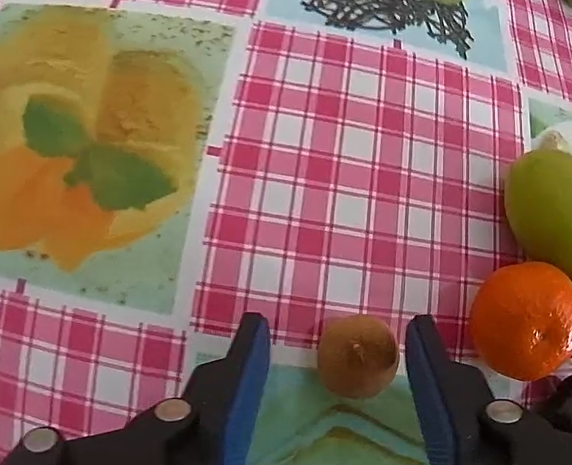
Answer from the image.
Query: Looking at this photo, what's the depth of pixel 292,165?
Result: 158 mm.
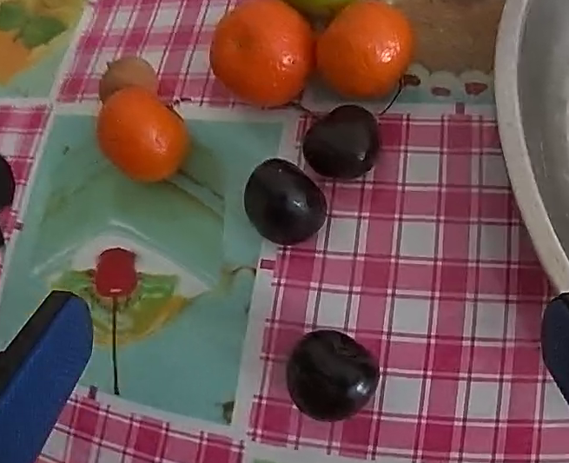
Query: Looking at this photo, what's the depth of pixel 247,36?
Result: 179 mm.
